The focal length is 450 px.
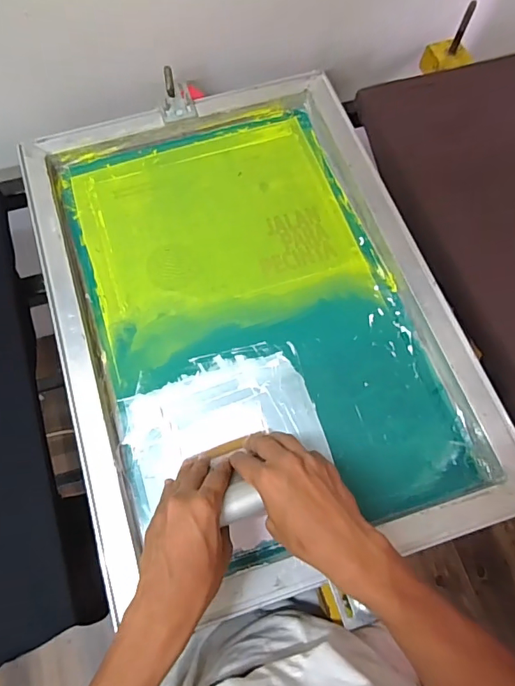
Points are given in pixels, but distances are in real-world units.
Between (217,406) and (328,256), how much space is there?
25.5 centimetres

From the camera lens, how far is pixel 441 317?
0.565 meters

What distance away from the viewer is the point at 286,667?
0.377 meters

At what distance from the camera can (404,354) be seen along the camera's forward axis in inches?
22.50

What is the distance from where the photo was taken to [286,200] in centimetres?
66.0

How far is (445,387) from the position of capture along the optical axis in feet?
1.813

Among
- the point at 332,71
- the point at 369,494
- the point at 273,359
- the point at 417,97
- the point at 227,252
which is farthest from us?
the point at 332,71

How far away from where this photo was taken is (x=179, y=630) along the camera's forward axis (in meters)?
0.313

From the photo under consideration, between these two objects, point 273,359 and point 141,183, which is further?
point 141,183

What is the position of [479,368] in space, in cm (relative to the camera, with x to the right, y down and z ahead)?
(25.8, 3.2, 54.4)

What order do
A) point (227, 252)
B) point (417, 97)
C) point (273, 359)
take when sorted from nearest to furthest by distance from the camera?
1. point (273, 359)
2. point (227, 252)
3. point (417, 97)

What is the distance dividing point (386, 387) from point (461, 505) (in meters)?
0.151

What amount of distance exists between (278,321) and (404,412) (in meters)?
0.187

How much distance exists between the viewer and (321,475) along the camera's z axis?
37.6 centimetres

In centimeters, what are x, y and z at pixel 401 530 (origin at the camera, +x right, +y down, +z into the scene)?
(14.8, 19.5, 46.7)

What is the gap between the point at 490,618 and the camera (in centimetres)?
124.7

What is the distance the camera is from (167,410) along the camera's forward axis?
527 millimetres

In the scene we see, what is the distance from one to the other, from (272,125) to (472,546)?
1.242 metres

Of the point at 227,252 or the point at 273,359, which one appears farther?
the point at 227,252

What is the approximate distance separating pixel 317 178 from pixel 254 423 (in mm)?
375

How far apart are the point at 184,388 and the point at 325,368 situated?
0.173 m

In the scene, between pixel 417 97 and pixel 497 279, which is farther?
pixel 417 97

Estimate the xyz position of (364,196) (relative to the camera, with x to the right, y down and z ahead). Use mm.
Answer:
(146, -200, 646)
